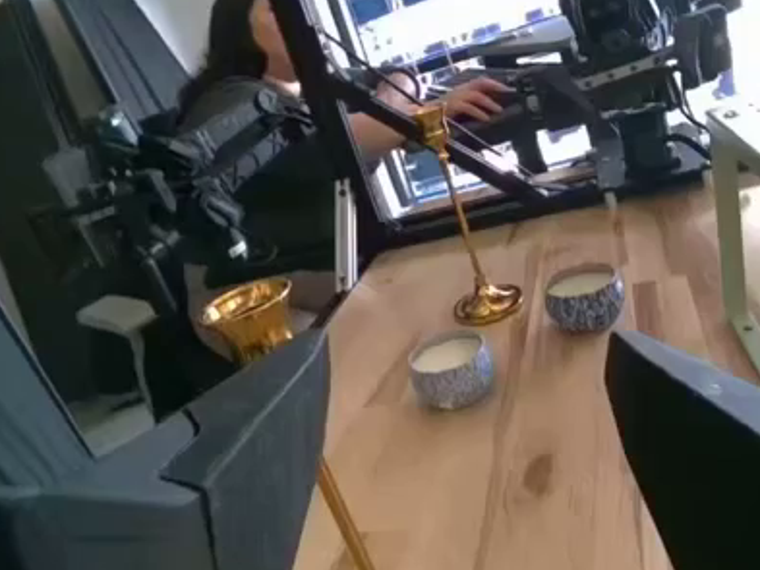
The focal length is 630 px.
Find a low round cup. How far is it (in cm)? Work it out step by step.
Pixel: (583, 310)
Edge pixels: (546, 297), (623, 297)
Size in the image = 623 - 546 = 77 px
Real size ≈ 5.8 cm
Distance from the camera = focal length · real size / size in the image = 630 · 5.8 / 77 = 47.5 cm
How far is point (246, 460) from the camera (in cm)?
6.7
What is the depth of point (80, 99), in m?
2.70
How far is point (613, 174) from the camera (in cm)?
73.2
